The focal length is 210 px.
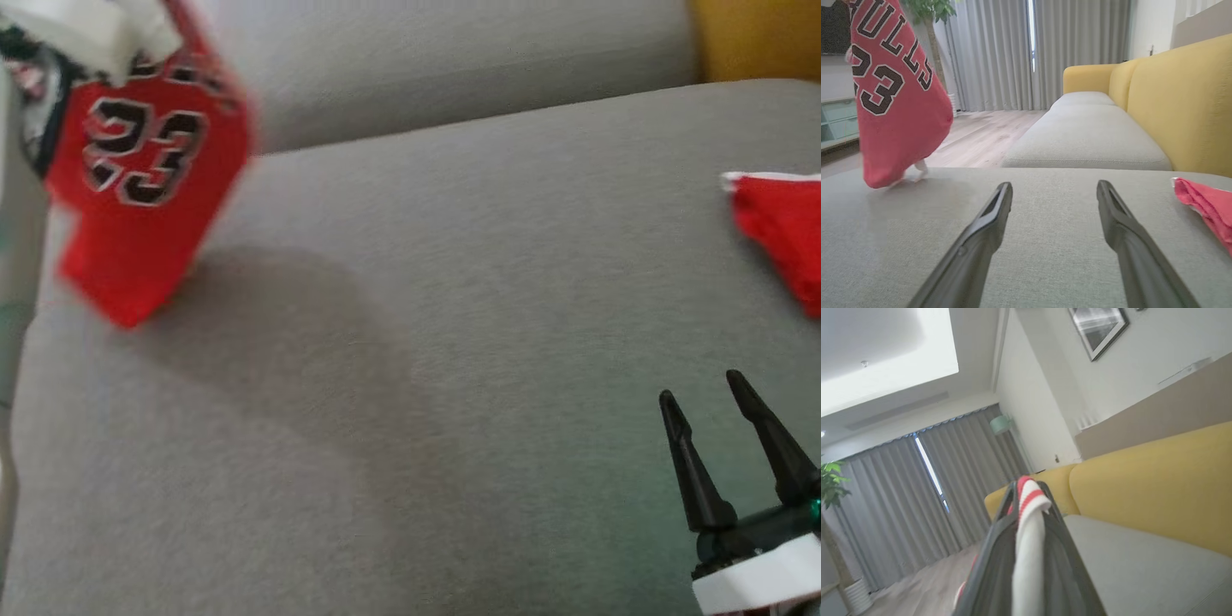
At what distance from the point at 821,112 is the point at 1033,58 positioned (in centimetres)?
281.5

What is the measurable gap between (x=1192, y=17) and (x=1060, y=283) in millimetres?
1684

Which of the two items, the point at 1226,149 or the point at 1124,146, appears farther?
the point at 1124,146

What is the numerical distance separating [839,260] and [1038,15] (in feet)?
12.801

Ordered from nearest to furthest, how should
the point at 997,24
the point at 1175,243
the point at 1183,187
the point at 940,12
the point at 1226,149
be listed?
the point at 1175,243 → the point at 1183,187 → the point at 1226,149 → the point at 940,12 → the point at 997,24

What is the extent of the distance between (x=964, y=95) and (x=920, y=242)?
414.3cm

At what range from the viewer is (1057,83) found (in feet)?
11.954

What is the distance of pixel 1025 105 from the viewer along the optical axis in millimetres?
3914

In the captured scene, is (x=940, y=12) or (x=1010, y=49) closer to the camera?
(x=940, y=12)

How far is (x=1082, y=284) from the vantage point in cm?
20.3

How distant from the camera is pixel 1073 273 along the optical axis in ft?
0.704

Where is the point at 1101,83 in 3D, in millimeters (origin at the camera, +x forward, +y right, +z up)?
(2630, 951, 888)

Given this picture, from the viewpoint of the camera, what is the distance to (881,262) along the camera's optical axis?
26.5cm

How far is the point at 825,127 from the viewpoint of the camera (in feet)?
6.158

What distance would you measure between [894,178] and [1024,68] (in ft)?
11.847

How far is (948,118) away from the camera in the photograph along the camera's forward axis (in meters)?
0.450

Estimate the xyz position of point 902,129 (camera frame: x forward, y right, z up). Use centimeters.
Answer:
(40.3, -21.8, 4.3)

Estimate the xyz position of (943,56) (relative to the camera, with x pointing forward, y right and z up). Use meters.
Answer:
(3.815, -1.378, 1.616)

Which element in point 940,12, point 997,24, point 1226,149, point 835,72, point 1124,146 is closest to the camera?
point 1226,149

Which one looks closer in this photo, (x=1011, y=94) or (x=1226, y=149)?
(x=1226, y=149)

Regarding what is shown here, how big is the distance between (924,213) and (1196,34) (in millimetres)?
1603

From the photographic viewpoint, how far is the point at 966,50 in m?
3.878
